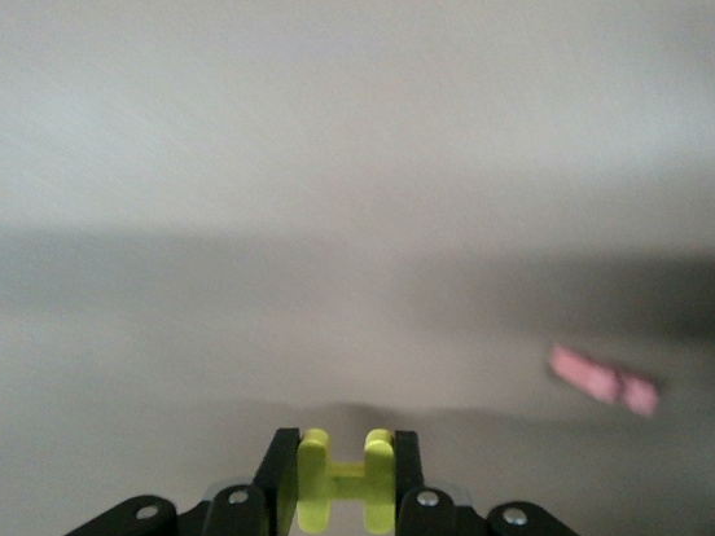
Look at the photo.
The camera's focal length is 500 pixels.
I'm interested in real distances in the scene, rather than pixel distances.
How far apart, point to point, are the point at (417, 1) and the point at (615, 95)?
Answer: A straight line from the point at (417, 1) to the point at (615, 95) would be 0.075 meters long.
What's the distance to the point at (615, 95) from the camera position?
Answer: The picture puts the point at (615, 95) at a depth of 0.170 meters.
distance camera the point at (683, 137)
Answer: The picture puts the point at (683, 137) at a depth of 0.170 meters.
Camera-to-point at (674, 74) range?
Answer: From where the picture was taken, the point at (674, 74) is about 0.168 meters away.
